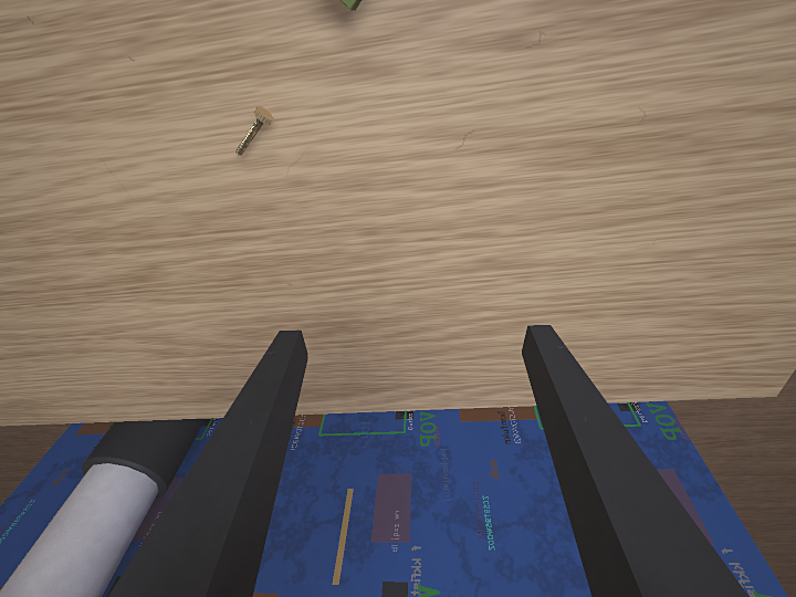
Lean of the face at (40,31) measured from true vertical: 90°
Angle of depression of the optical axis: 53°
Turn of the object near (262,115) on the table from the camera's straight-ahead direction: 39°
